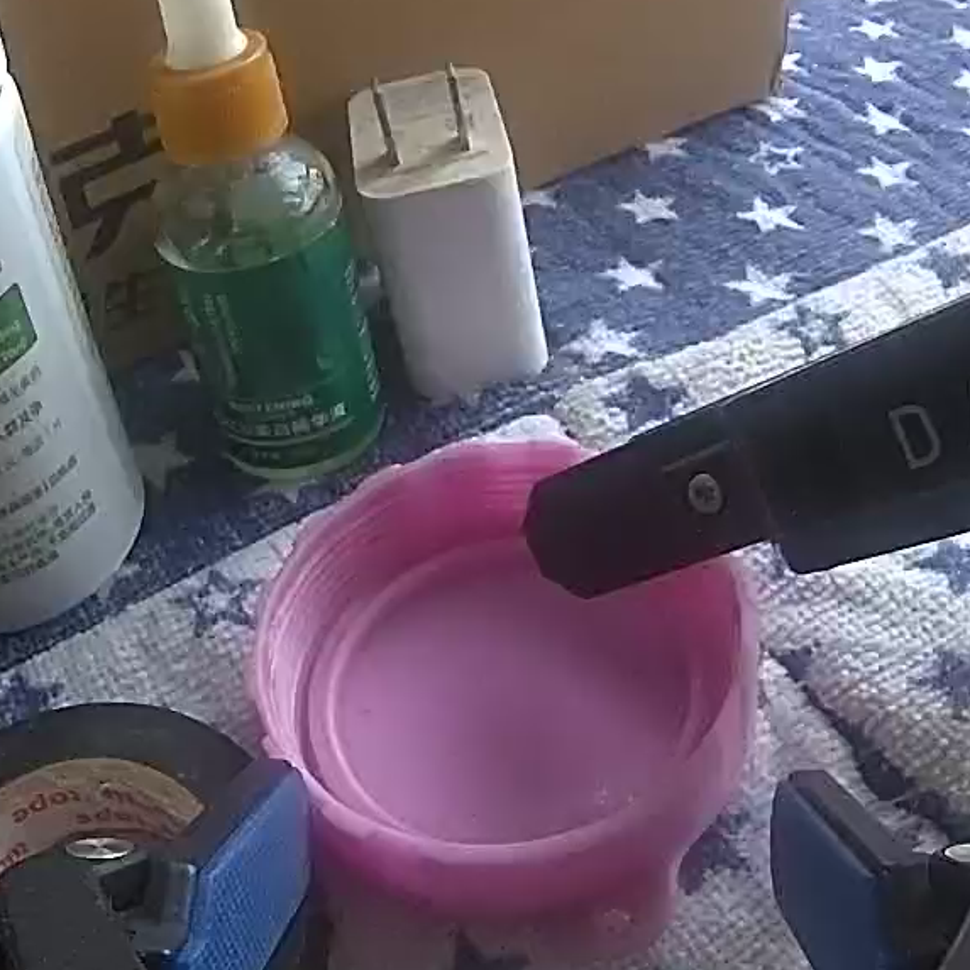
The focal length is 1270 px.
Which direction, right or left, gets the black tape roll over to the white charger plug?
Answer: right
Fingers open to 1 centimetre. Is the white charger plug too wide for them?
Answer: yep
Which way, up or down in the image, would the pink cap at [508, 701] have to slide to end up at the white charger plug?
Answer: up
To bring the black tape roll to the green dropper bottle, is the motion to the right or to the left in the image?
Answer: right
